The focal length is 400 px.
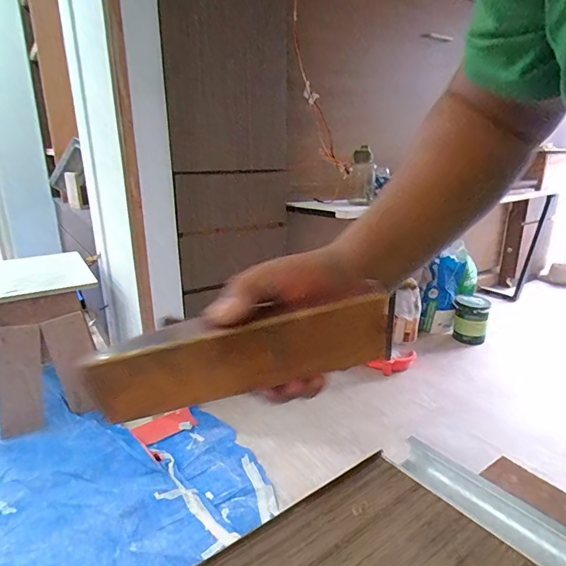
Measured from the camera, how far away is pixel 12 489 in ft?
4.050

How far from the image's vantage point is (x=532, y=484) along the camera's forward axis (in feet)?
0.951

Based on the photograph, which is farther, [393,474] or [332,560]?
[393,474]

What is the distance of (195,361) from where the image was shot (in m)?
0.250

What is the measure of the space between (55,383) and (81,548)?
0.656m

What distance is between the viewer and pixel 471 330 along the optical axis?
2138 millimetres

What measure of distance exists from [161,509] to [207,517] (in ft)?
0.455

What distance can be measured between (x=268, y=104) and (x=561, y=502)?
133.5 cm

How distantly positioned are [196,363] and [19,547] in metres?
1.217

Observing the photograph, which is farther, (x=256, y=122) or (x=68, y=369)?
(x=68, y=369)

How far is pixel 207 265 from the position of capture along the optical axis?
1506 millimetres

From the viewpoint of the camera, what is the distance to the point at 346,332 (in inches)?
10.47

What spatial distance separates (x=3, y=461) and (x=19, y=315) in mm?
484

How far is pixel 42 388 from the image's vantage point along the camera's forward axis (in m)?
1.495

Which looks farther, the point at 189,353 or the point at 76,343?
the point at 76,343

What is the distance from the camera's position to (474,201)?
1.142 ft

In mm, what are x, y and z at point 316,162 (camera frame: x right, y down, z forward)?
(140, -508, 1710)

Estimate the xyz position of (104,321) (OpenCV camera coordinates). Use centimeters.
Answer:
(-89.4, 19.3, 202.6)

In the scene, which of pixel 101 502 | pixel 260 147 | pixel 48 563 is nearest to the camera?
pixel 48 563

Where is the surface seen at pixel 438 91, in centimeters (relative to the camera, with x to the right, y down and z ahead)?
(74.9, -92.0, 194.4)

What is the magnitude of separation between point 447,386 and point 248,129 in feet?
5.660

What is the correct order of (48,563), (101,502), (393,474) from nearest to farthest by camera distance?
(393,474) → (48,563) → (101,502)

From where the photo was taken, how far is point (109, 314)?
2000 mm
